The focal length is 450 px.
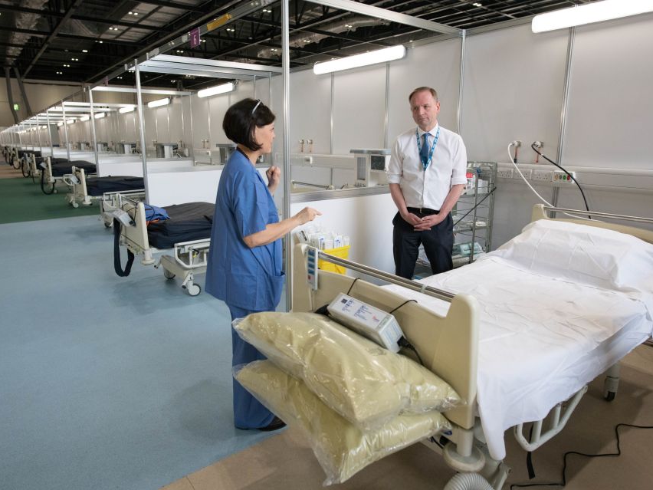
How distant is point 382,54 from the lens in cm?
423

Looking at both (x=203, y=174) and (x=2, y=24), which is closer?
(x=203, y=174)

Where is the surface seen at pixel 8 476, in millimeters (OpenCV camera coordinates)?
(-1453, 1058, 2116)

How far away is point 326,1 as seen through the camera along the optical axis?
9.59ft

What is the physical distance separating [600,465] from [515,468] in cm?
43

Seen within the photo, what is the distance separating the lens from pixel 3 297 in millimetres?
4497

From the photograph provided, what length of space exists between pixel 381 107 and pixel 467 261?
6.95 ft

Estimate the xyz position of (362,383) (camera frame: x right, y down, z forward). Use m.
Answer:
(0.10, 0.39, 1.26)

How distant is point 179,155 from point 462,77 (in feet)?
21.9

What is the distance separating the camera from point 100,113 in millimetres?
12754

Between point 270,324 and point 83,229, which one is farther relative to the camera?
point 83,229

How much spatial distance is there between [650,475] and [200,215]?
3.97 m

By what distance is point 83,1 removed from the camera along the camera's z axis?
27.1 feet

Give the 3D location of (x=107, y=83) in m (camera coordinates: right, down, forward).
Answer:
(-3.28, -2.41, 6.89)

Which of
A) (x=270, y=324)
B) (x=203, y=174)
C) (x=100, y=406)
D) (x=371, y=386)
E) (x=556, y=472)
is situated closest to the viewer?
(x=371, y=386)

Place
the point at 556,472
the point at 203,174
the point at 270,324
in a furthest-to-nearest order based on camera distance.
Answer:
the point at 203,174, the point at 556,472, the point at 270,324

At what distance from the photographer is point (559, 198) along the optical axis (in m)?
3.76

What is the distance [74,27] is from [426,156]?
31.8ft

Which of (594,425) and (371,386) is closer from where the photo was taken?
(371,386)

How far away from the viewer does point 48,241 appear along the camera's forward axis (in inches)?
268

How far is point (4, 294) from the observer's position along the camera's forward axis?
4585 mm

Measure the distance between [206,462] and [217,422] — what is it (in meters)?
0.31

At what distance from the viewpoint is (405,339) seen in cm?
161
